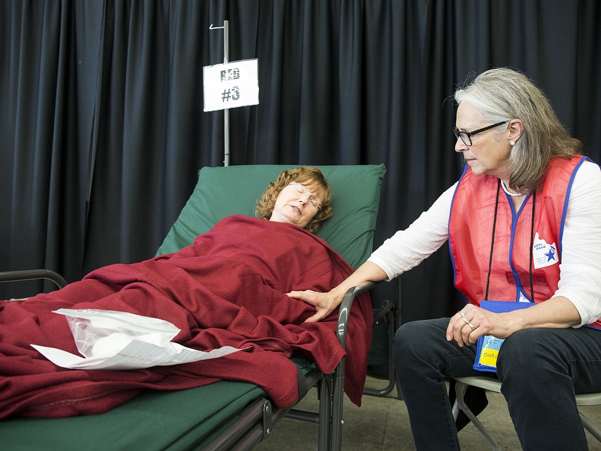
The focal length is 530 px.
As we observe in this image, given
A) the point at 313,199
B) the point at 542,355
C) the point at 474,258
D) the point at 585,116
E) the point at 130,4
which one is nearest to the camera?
the point at 542,355

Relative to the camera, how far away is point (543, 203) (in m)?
1.29

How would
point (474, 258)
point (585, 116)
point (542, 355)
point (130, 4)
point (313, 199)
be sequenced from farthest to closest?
point (130, 4) > point (585, 116) > point (313, 199) > point (474, 258) > point (542, 355)

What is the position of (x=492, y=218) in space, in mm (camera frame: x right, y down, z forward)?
(508, -18, 1391)

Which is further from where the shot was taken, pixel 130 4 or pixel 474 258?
pixel 130 4

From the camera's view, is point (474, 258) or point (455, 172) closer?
point (474, 258)

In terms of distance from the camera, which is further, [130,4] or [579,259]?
[130,4]

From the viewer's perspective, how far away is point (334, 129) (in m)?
2.78

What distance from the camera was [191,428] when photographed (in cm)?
80

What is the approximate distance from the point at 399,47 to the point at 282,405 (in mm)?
2087

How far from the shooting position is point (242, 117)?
9.40 feet

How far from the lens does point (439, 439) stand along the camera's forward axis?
4.21 ft

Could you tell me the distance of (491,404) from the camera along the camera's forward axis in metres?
2.21

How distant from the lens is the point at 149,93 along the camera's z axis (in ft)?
9.80

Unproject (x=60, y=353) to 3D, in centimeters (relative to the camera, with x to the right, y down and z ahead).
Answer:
(-39, 21, 86)

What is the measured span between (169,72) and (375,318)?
1.97 m

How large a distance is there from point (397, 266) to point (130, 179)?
6.18 ft

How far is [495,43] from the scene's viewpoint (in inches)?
100

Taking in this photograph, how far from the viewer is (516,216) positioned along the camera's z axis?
134cm

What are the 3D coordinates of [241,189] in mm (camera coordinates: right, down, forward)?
(-243, -148, 2190)

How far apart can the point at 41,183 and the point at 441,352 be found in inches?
102

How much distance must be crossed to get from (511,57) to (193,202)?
1666 millimetres

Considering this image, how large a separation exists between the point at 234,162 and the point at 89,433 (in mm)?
2236
